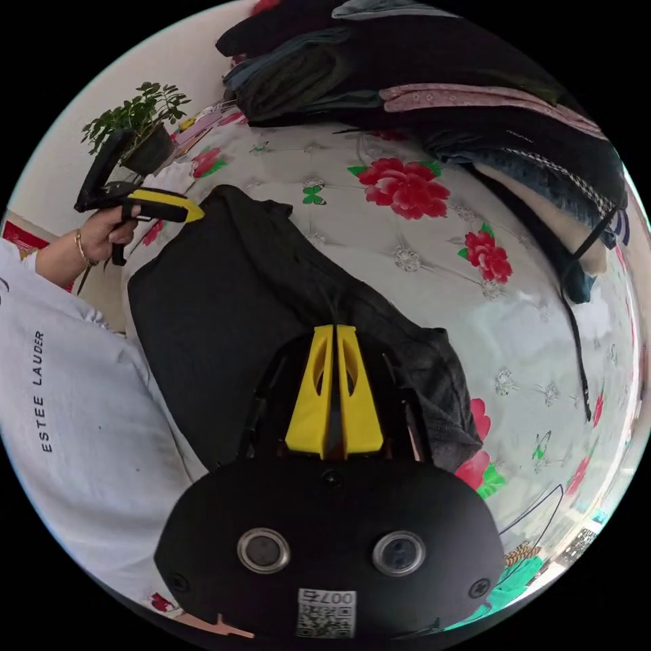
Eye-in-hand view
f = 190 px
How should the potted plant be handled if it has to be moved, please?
Hold the pot upright, avoiding the leaves
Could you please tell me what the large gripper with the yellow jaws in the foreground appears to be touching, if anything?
Possibly the dark cloth beneath it
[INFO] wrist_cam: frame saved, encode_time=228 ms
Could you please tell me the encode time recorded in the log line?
The recorded encode time is 228 ms.
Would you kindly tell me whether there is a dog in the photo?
No, there is no dog in view.
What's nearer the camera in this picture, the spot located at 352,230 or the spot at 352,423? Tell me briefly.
Should be the spot at 352,423.
